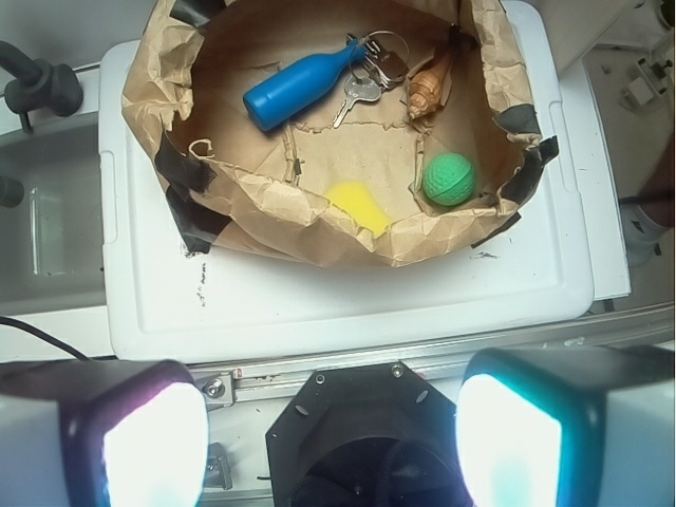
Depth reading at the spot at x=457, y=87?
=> 29 cm
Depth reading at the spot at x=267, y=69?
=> 31 cm
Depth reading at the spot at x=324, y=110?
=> 30 cm
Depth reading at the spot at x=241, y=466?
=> 28 cm
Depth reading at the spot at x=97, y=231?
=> 31 cm
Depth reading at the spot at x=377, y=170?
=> 30 cm
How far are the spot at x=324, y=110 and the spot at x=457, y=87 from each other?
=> 12 cm
